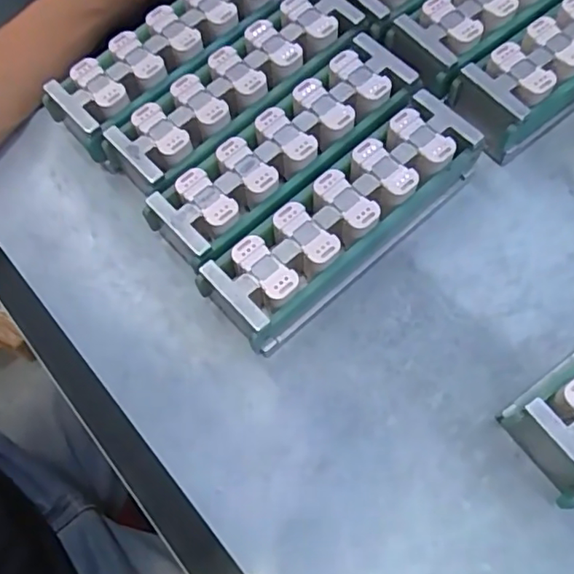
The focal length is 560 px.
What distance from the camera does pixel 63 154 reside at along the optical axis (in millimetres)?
427

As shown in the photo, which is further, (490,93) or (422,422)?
(490,93)

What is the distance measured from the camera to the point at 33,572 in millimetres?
430

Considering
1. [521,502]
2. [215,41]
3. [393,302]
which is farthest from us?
[215,41]

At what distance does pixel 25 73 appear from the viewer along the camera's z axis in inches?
16.49

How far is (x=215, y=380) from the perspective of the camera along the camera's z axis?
35.0cm

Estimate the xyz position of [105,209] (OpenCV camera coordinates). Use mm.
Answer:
(-128, -53, 400)

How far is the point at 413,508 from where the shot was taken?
1.034ft

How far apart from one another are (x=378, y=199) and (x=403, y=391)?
119 mm

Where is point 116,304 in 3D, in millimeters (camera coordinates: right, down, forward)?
(-114, 13, 376)

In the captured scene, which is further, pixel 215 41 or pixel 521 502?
pixel 215 41

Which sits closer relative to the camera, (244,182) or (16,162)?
(244,182)

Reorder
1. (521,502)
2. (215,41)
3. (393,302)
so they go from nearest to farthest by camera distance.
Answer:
1. (521,502)
2. (393,302)
3. (215,41)

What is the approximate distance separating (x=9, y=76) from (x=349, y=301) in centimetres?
29.2

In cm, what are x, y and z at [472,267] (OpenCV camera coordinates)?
(12.2, -1.1, 37.6)

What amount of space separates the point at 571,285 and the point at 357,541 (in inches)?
8.30

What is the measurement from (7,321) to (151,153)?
2.842ft

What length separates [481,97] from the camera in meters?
0.383

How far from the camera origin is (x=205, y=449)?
0.331 meters

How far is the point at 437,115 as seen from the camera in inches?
14.58

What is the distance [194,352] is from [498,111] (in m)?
0.250

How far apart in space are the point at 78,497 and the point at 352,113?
387 mm

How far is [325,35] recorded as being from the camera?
15.89 inches
